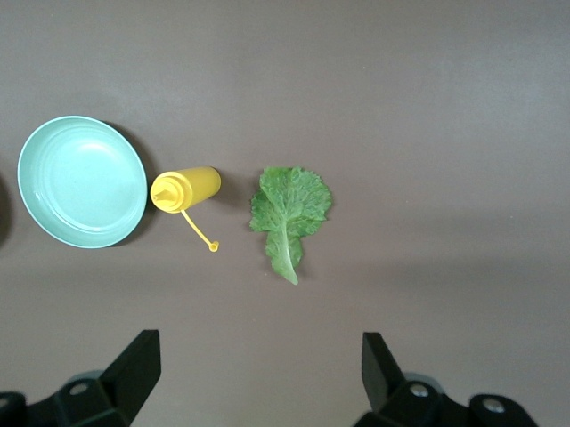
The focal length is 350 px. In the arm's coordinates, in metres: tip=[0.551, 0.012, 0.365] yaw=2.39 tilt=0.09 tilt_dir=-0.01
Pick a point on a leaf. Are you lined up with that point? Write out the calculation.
Leaf: at (291, 202)
Where the gripper would land: (293, 214)
Error right in the image: about -0.002 m
Error up in the image: about 0.017 m
Image right, in the arm's axes = (cos(yaw), sin(yaw)) = (cos(2.39), sin(2.39)) = (-0.731, 0.683)
Image up, in the arm's axes = (-sin(yaw), cos(yaw)) = (-0.683, -0.731)
Move = error right * image right + error up * image up = -0.002 * (-0.731, 0.683) + 0.017 * (-0.683, -0.731) = (-0.010, -0.014) m
Goal = tip + move = (0.551, 0.012) + (-0.010, -0.014) = (0.541, -0.002) m
Length of the move = sqrt((-0.010)^2 + (-0.014)^2) = 0.017 m
Lined up (within 0.02 m)? 0.017 < 0.02, so yes
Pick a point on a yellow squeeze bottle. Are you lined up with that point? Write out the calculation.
Yellow squeeze bottle: at (176, 190)
Where the gripper would land: (293, 214)
Error right in the image: about -0.121 m
Error up in the image: about 0.049 m
Image right, in the arm's axes = (cos(yaw), sin(yaw)) = (cos(2.39), sin(2.39)) = (-0.731, 0.683)
Image up, in the arm's axes = (-sin(yaw), cos(yaw)) = (-0.683, -0.731)
Move = error right * image right + error up * image up = -0.121 * (-0.731, 0.683) + 0.049 * (-0.683, -0.731) = (0.055, -0.118) m
Goal = tip + move = (0.551, 0.012) + (0.055, -0.118) = (0.606, -0.106) m
Length of the move = sqrt(0.055^2 + (-0.118)^2) = 0.130 m
Lined up (within 0.02 m)? 0.130 >= 0.02, so no
